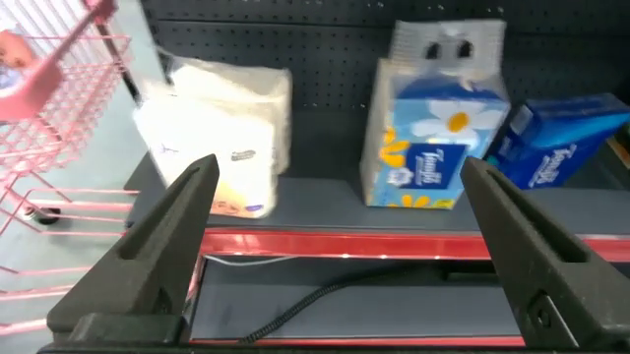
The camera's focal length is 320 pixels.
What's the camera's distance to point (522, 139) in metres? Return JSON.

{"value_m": 0.465}

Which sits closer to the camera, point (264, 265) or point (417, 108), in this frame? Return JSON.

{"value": "point (417, 108)"}

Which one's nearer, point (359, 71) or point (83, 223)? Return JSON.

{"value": "point (359, 71)"}

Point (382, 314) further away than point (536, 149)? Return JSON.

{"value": true}

